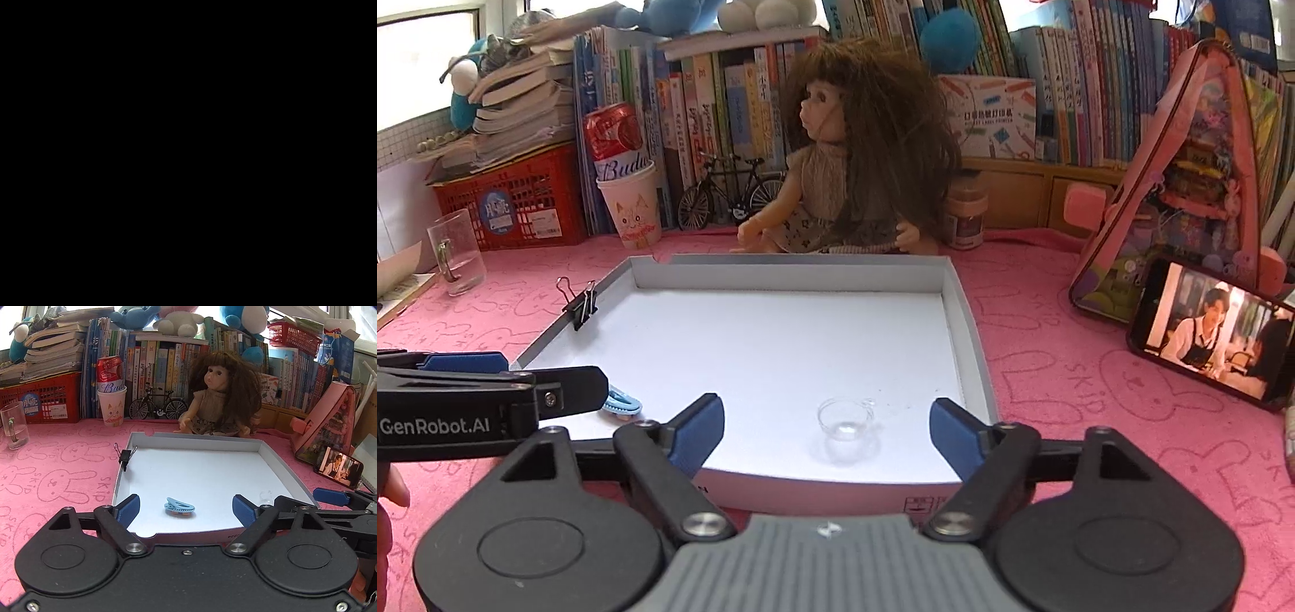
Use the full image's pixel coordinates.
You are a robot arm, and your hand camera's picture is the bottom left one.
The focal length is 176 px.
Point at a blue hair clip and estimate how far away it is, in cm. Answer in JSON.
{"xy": [179, 506], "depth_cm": 21.9}
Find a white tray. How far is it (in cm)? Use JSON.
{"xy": [195, 440], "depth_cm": 36.8}
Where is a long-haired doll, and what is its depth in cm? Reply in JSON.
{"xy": [220, 400], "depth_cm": 41.7}
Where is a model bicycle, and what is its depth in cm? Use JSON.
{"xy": [159, 406], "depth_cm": 49.9}
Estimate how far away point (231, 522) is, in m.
0.222
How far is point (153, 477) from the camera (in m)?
0.281
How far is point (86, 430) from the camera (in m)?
0.401
